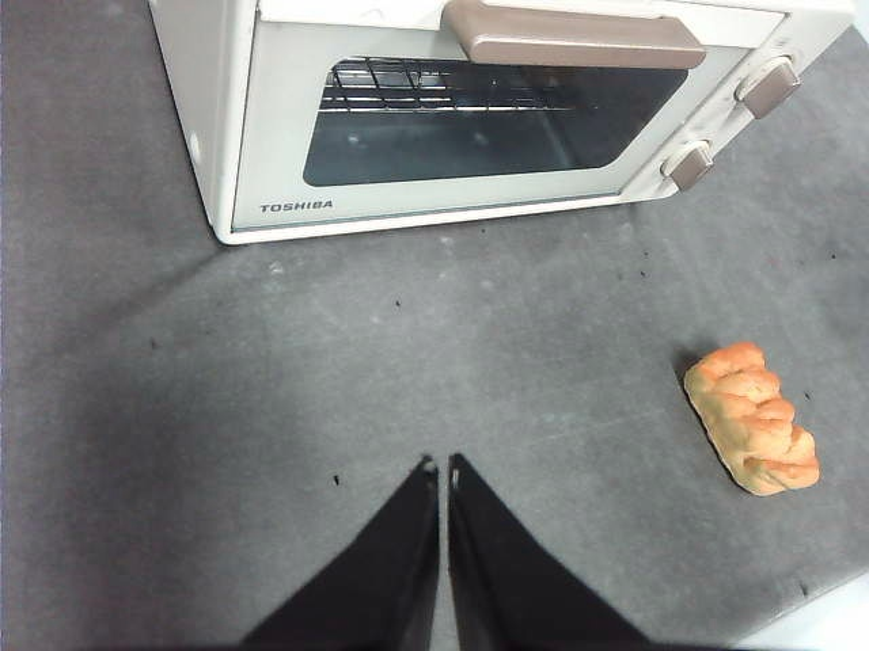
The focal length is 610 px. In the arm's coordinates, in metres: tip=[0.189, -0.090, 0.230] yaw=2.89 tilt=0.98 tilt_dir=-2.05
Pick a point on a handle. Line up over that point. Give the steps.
Handle: at (496, 34)
Spot straight below the gripper: (307, 611)
Error right in the image ≈ 0.024 m
Error up in the image ≈ 0.176 m
Image right, in the arm's axes = (cos(yaw), sin(yaw)) = (cos(2.89), sin(2.89)) = (-0.969, 0.249)
Image up, in the arm's axes = (-sin(yaw), cos(yaw)) = (-0.249, -0.969)
Move = error right · image right + error up · image up = 0.024 · (-0.969, 0.249) + 0.176 · (-0.249, -0.969) = (-0.067, -0.165) m
Target = tip + move = (0.189, -0.090) + (-0.067, -0.165) = (0.122, -0.255) m
Distance to move = √((-0.067)² + (-0.165)²) = 0.178 m
Lined up already (within 0.02 m)? 0.178 ≥ 0.02, so no
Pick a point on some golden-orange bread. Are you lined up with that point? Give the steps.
Golden-orange bread: at (767, 453)
Spot straight below the gripper: (307, 611)
Error right in the image ≈ 0.281 m
Error up in the image ≈ 0.100 m
Image right, in the arm's axes = (cos(yaw), sin(yaw)) = (cos(2.89), sin(2.89)) = (-0.969, 0.249)
Image up, in the arm's axes = (-sin(yaw), cos(yaw)) = (-0.249, -0.969)
Move = error right · image right + error up · image up = 0.281 · (-0.969, 0.249) + 0.100 · (-0.249, -0.969) = (-0.297, -0.027) m
Target = tip + move = (0.189, -0.090) + (-0.297, -0.027) = (-0.108, -0.117) m
Distance to move = √((-0.297)² + (-0.027)²) = 0.298 m
Lined up (within 0.02 m)? 0.298 ≥ 0.02, so no
